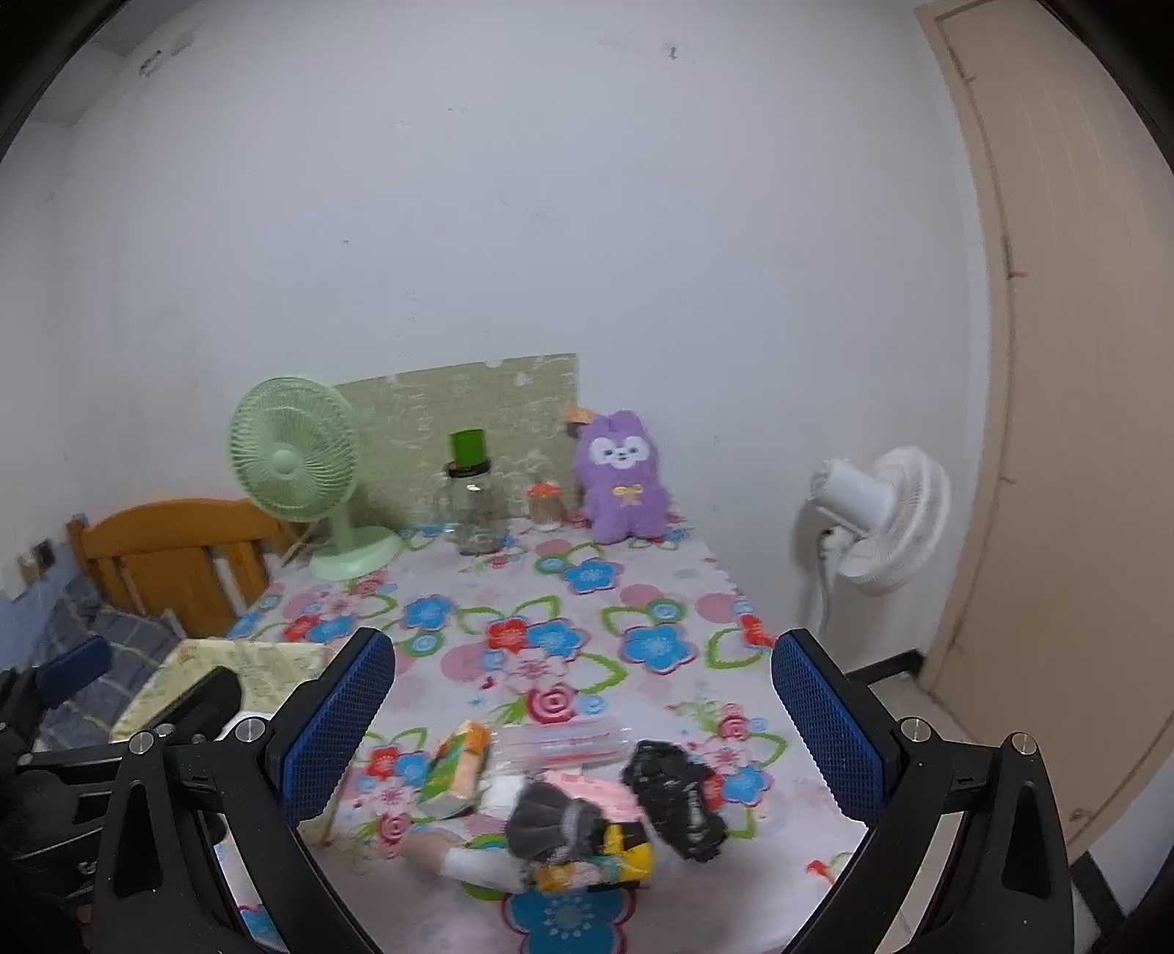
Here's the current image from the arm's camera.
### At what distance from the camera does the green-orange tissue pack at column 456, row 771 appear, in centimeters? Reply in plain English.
The depth of the green-orange tissue pack at column 456, row 771 is 26.5 cm.

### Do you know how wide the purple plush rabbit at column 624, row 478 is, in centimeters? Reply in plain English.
From the image, the width of the purple plush rabbit at column 624, row 478 is estimated at 13.3 cm.

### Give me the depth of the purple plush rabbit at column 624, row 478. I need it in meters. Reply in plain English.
From the viewpoint of this photo, the purple plush rabbit at column 624, row 478 is 0.686 m away.

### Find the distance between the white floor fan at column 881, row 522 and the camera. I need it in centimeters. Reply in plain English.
The range from the camera to the white floor fan at column 881, row 522 is 67.5 cm.

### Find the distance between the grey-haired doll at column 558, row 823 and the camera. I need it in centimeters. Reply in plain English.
The grey-haired doll at column 558, row 823 has a depth from the camera of 22.0 cm.

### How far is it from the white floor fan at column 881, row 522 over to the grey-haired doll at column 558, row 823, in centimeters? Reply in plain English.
The straight-line distance between the white floor fan at column 881, row 522 and the grey-haired doll at column 558, row 823 is 72.5 cm.

